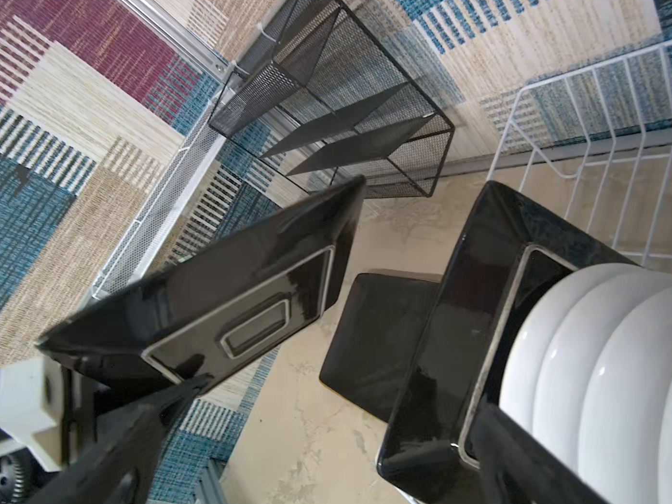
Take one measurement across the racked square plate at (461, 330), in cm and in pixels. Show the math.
True size ≈ 20.9 cm
Opposite edges: (413, 496), (560, 217)
Size in pixels = √((560 − 413)² + (496 − 217)²) = 315 px
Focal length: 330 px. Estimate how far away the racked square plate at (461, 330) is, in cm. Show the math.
Depth = focal length × true size ÷ size in pixels = 330 × 20.9 ÷ 315 = 21.9 cm
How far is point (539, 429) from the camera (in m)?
0.186
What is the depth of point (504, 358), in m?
0.212
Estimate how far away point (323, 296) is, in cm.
27.9
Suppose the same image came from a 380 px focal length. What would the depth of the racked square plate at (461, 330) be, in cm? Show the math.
Depth = focal length × true size ÷ size in pixels = 380 × 20.9 ÷ 315 = 25.2 cm
